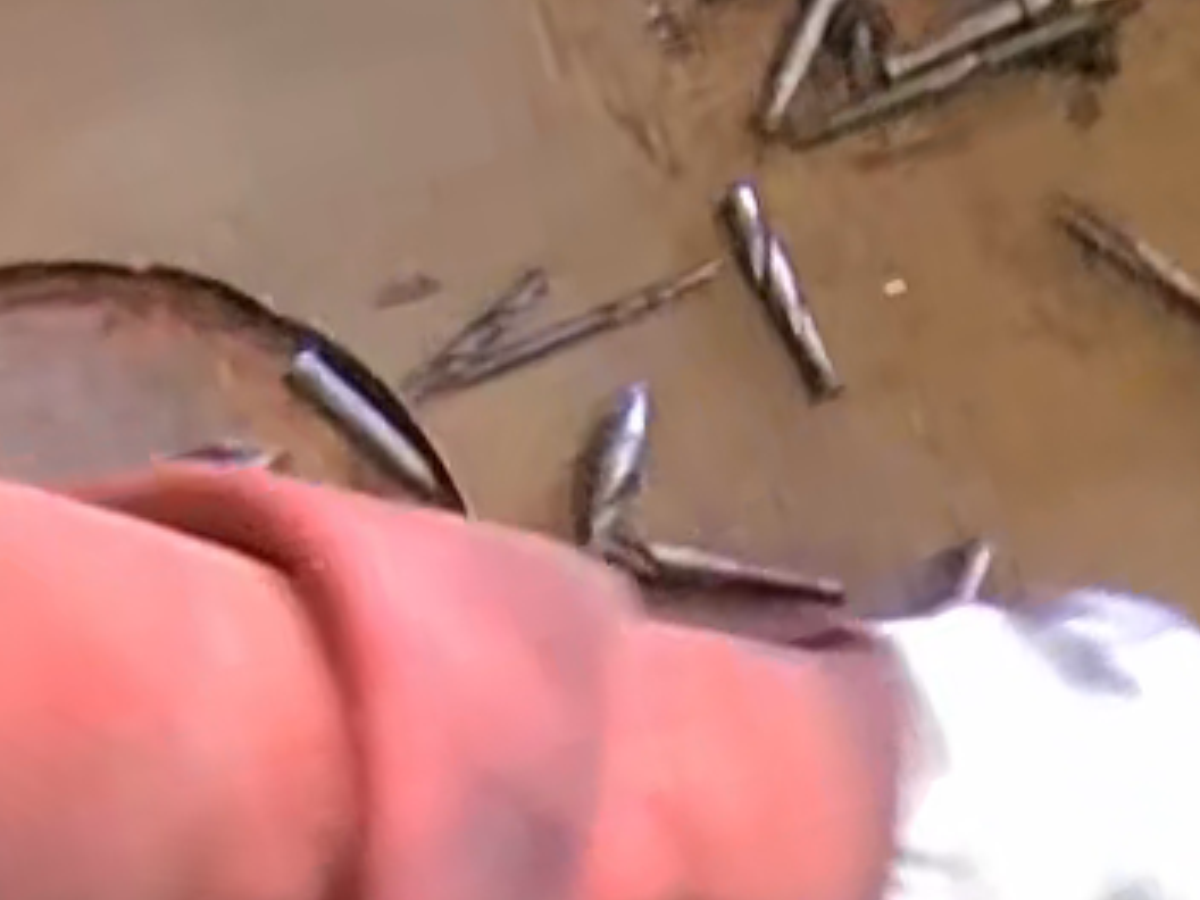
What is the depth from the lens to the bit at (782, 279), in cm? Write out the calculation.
Edges: (731, 183), (825, 399)
Actual size across the view ≈ 6.0 cm
Size in pixels = √((825 - 731)² + (399 - 183)²) = 236 px
Focal length ≈ 1930 px
Distance = focal length · actual size / size in pixels = 1930 · 6.0 / 236 = 49.1 cm
